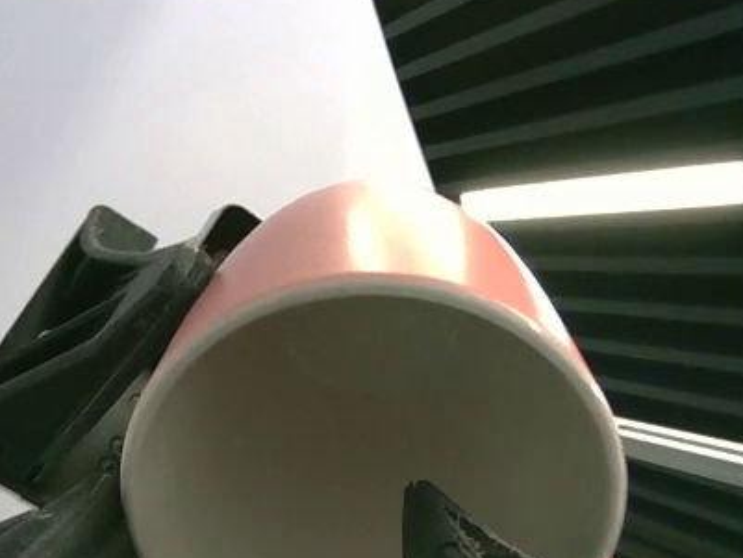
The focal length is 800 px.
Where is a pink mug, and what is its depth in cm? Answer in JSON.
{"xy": [369, 369], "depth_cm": 18.9}
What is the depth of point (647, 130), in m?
2.134
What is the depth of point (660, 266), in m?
2.296
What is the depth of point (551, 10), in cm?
218.7
